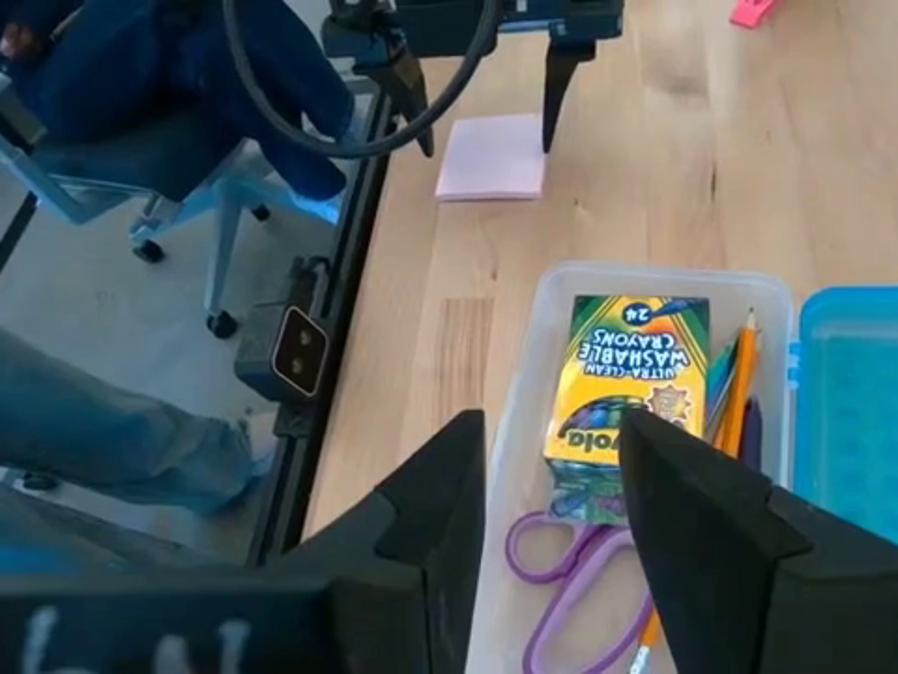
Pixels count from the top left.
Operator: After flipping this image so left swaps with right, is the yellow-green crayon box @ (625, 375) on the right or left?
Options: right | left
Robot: left
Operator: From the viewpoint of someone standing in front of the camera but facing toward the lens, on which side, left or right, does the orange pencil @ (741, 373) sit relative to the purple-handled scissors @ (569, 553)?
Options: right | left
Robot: left
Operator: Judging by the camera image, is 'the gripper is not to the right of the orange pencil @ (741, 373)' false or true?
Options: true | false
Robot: true
